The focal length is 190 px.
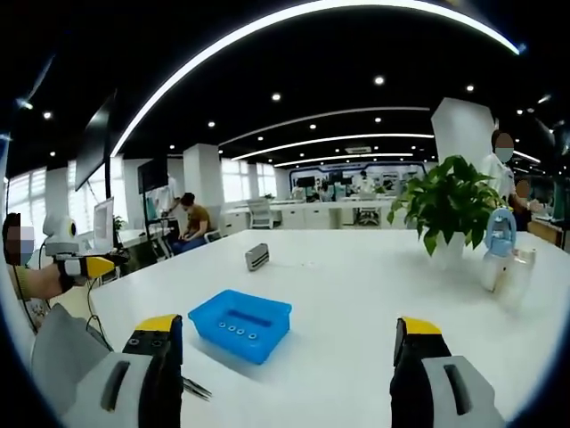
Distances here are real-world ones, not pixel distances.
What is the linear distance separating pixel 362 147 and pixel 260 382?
5.648 meters

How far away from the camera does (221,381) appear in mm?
195

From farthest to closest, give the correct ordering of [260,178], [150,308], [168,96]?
1. [260,178]
2. [168,96]
3. [150,308]

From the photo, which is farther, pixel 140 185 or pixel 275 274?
pixel 140 185

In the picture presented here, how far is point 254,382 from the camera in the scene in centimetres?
19.9

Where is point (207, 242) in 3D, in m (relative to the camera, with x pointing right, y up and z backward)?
(-0.936, -0.160, -2.052)

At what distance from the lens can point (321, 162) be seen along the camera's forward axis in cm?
519.4

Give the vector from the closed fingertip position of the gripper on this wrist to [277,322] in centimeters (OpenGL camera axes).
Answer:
(-2.0, -8.4, -14.1)

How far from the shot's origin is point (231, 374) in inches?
8.26

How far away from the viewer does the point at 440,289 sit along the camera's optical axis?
33.6cm

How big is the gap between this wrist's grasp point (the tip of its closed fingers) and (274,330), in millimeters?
169

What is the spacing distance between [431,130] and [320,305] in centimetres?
535.6

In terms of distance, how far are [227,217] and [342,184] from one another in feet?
10.496

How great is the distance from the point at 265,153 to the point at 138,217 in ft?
12.645

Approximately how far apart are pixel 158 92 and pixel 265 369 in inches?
98.93

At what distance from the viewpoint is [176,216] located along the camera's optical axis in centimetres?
227.0

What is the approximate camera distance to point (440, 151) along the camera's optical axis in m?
2.200

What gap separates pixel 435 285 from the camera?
35.7cm

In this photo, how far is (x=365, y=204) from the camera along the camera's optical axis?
2649 millimetres

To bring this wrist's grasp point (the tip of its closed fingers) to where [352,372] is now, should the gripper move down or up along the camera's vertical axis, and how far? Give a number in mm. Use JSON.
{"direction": "down", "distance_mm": 144}

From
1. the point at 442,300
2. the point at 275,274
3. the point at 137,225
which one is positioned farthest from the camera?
the point at 137,225

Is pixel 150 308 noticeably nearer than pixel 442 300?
No

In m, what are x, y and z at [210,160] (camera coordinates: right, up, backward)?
(-1.718, 1.526, -3.769)

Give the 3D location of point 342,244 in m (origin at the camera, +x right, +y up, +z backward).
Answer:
(0.244, -0.073, -0.811)

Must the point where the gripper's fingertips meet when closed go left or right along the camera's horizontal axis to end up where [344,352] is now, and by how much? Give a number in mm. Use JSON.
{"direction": "right", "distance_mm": 86}

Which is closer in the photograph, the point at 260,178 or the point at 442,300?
the point at 442,300

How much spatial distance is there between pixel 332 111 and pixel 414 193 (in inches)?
138.61
